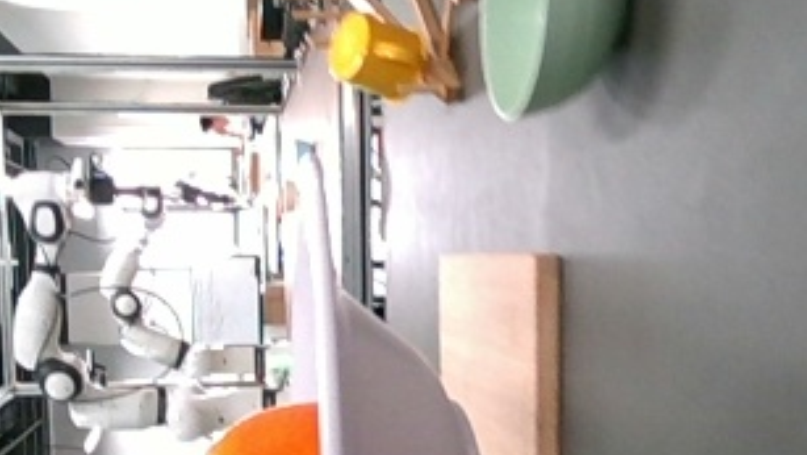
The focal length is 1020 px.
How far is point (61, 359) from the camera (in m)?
2.567
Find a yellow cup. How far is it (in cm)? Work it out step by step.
Location: (377, 56)
Edges: (367, 88), (388, 25)
Size in the image = sqrt((388 - 367)^2 + (88 - 25)^2) = 66 px
Real size ≈ 6.0 cm
Depth = focal length * real size / size in the image = 1020 * 6.0 / 66 = 92.7 cm
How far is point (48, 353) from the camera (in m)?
2.564
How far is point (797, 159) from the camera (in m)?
0.392
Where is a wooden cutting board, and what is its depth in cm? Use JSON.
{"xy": [500, 301], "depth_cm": 77.1}
